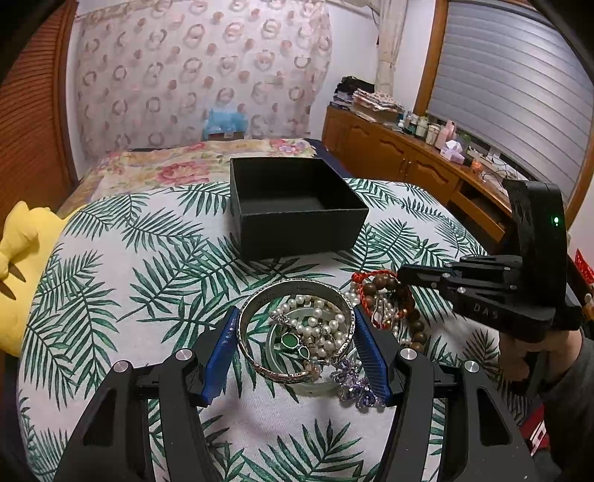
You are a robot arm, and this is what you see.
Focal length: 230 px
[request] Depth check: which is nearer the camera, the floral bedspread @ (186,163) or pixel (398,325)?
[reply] pixel (398,325)
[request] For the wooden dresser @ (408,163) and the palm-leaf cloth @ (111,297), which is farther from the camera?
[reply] the wooden dresser
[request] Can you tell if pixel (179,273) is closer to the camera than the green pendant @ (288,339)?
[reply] no
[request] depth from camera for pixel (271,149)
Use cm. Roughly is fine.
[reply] about 124 centimetres
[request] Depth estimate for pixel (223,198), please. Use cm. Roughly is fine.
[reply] about 29 centimetres
